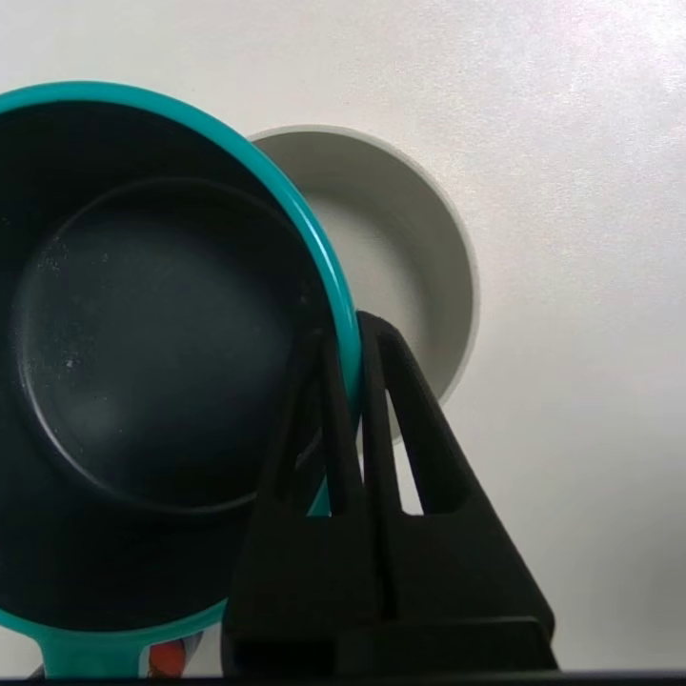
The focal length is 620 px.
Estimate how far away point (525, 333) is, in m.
0.247
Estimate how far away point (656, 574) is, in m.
0.252
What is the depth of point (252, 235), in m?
0.168
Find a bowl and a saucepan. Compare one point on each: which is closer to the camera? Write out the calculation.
Bowl: at (411, 248), depth ≈ 24.7 cm
Saucepan: at (88, 353), depth ≈ 18.0 cm
Depths: 18.0 < 24.7
Answer: saucepan
